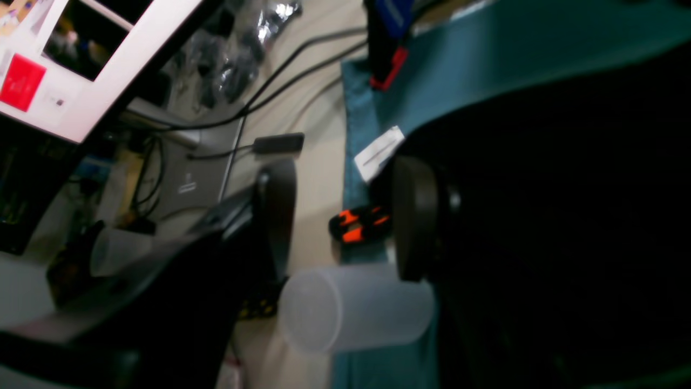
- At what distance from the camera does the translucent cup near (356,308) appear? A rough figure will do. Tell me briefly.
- 203 millimeters from the camera.
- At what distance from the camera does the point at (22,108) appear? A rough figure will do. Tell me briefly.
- 381 millimeters from the camera.
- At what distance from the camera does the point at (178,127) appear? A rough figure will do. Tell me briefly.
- 526 millimeters from the camera.
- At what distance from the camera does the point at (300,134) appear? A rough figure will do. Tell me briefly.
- 450 millimeters from the camera.
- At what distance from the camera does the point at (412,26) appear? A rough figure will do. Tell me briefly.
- 369 millimeters from the camera.
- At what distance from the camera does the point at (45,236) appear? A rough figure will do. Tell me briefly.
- 934 millimeters from the camera.
